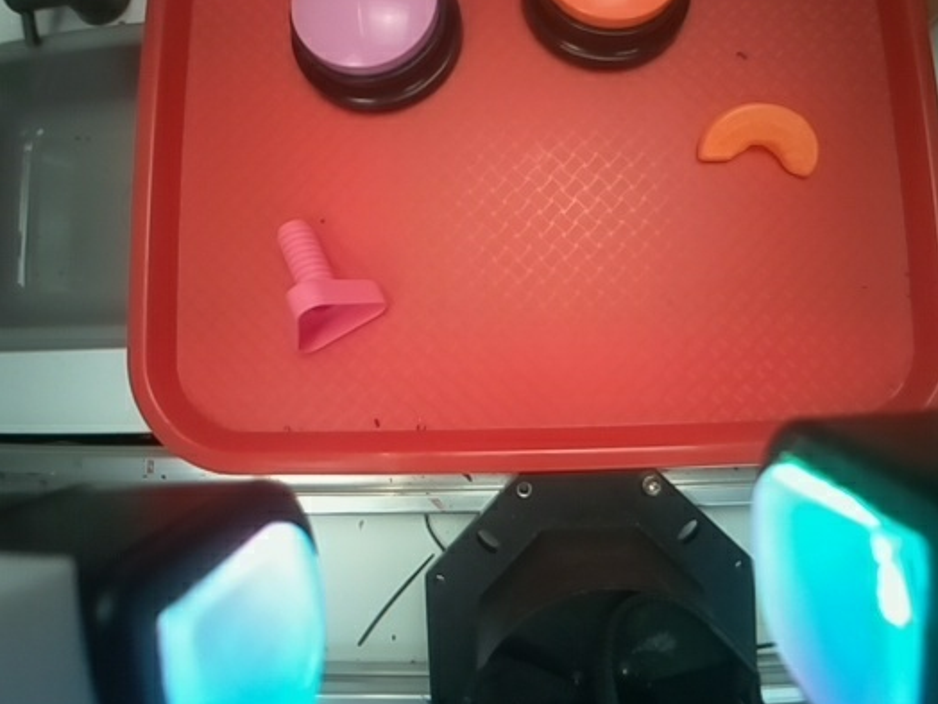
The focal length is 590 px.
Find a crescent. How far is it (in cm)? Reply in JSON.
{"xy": [761, 138], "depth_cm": 29.9}
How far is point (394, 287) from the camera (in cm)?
29.4
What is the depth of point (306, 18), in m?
0.27
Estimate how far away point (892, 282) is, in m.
0.30
